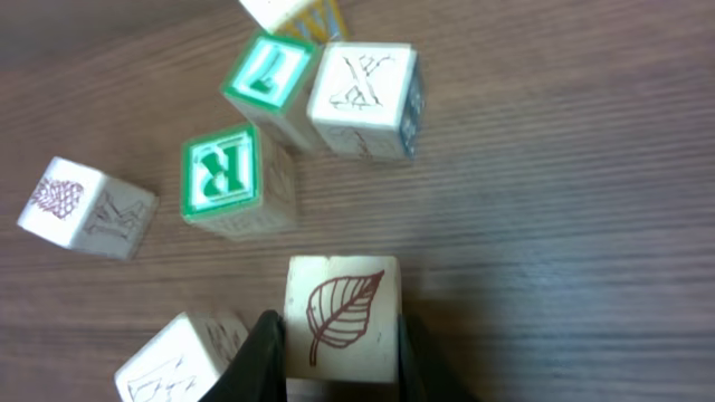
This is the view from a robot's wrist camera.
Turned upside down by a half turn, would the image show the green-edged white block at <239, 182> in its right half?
Yes
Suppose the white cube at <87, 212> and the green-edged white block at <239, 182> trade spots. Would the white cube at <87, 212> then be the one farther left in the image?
No
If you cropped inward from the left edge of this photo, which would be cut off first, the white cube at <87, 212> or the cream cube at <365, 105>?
The white cube
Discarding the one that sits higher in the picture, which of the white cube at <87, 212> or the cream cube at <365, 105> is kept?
The white cube
